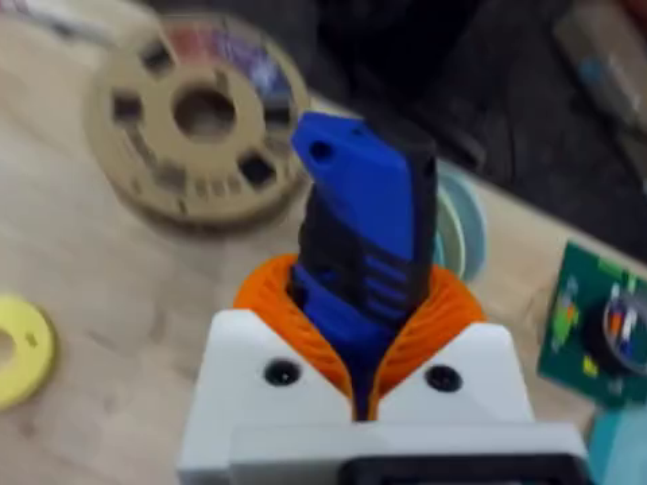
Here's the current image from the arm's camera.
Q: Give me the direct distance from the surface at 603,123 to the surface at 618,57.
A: 0.22 metres
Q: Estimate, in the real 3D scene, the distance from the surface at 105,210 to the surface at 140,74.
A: 0.13 metres
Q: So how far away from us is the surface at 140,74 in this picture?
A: 0.45 metres
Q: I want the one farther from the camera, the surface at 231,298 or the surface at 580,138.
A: The surface at 580,138
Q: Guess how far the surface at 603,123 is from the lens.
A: 1.69 metres
